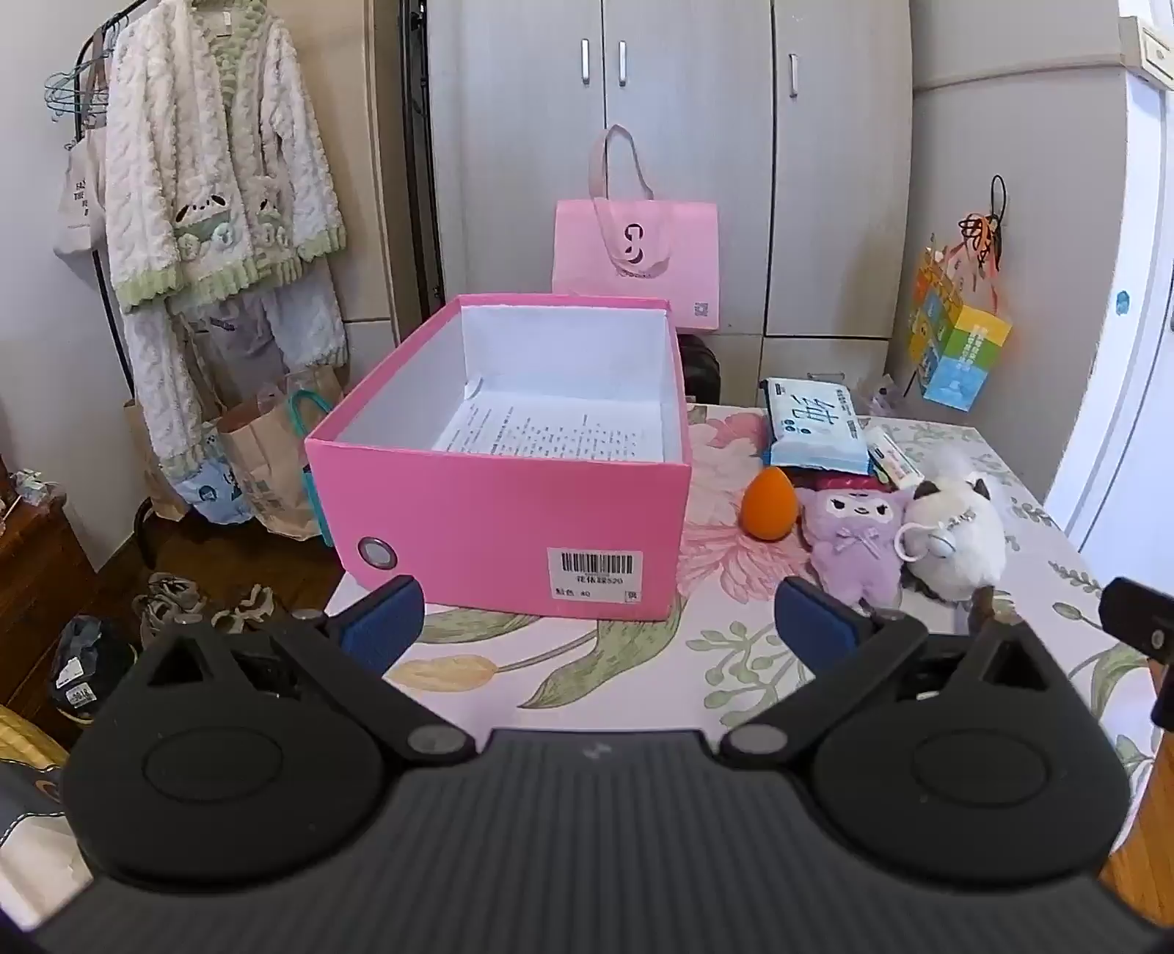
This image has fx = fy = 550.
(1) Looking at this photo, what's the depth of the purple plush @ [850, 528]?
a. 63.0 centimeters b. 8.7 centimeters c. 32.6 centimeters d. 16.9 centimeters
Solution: c. 32.6 centimeters
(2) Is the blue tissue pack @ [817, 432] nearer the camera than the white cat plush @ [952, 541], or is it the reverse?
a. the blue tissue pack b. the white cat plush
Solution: b. the white cat plush
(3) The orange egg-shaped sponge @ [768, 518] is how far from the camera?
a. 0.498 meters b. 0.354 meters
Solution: b. 0.354 meters
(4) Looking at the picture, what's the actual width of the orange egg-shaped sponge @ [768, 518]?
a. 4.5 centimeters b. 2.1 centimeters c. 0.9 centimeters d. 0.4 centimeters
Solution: a. 4.5 centimeters
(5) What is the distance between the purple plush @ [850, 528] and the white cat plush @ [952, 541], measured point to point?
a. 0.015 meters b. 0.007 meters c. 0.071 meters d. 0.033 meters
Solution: c. 0.071 meters
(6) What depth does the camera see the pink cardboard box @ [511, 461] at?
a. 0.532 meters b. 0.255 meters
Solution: b. 0.255 meters
